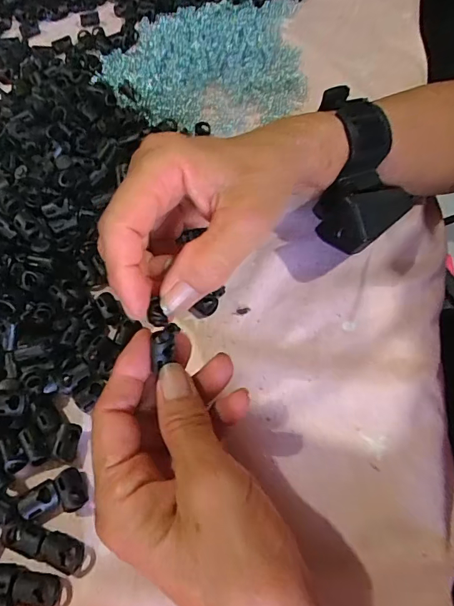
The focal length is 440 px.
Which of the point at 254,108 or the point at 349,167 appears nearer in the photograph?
the point at 349,167

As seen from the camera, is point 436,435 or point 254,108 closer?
point 436,435

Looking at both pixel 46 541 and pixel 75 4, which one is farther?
pixel 75 4

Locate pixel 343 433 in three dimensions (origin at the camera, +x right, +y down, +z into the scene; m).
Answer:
(0.065, 0.074, 0.261)

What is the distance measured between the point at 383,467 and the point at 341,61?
1.193 ft

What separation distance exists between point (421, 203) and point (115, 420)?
0.902 feet

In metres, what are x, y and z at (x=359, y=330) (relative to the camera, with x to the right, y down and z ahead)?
(0.084, 0.017, 0.293)

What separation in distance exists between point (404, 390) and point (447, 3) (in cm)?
58.1

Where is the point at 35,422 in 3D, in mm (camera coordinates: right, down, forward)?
(-108, 67, 238)

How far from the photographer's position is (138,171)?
0.644ft

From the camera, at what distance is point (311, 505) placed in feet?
0.795

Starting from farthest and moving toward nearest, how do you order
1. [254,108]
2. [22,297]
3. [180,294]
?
1. [254,108]
2. [22,297]
3. [180,294]

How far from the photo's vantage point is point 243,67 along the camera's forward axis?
40.0 centimetres

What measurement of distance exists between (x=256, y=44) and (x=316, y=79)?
67mm

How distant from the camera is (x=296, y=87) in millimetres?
398

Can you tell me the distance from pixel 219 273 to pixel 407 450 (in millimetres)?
152

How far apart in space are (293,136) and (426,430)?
0.183m

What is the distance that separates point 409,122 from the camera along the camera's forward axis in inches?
11.76

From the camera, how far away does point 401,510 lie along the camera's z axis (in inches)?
9.68

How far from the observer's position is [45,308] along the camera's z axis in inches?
10.32

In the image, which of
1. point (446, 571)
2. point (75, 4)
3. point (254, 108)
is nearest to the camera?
point (446, 571)

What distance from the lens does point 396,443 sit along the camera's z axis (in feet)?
0.854

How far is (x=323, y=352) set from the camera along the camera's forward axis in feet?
0.919
